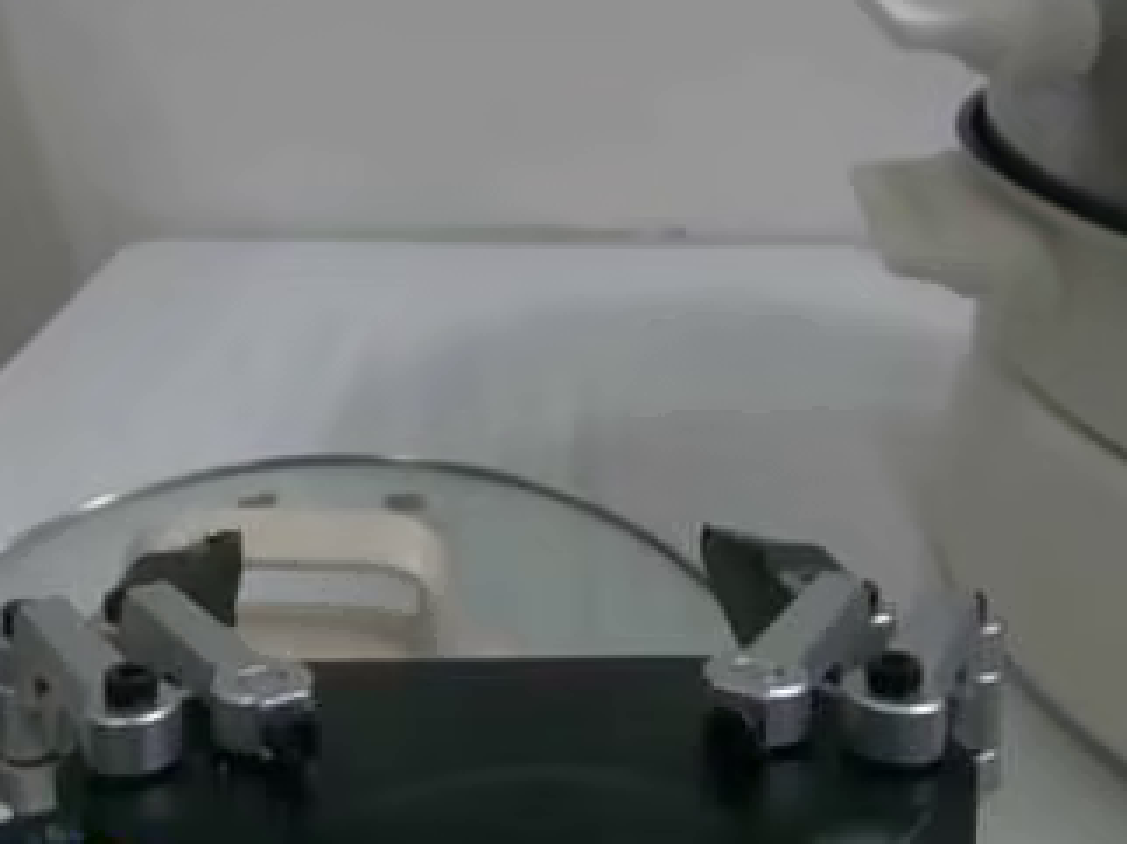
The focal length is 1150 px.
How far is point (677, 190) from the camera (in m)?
0.674
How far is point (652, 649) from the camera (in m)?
0.354
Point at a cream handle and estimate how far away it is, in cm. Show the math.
Position in the image: (985, 12)
Endpoints: (866, 14), (1097, 14)
Span in pixels = 1097 - 866 = 231 px
Actual span ~ 5.3 cm
Distance = focal length * actual span / span in pixels = 1150 * 5.3 / 231 = 26.4 cm
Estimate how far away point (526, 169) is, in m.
0.682
